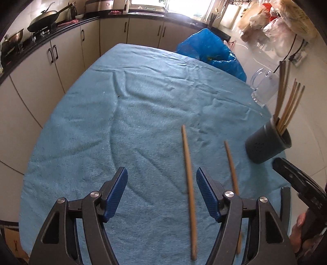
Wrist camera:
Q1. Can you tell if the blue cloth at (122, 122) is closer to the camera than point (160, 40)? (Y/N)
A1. Y

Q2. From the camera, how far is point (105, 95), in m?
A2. 0.234 metres

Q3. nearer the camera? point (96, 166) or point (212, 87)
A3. point (96, 166)

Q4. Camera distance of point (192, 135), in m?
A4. 0.231 metres

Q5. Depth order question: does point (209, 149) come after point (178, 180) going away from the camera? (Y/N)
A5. Y

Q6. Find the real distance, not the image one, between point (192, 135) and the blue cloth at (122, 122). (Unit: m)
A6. 0.131 metres

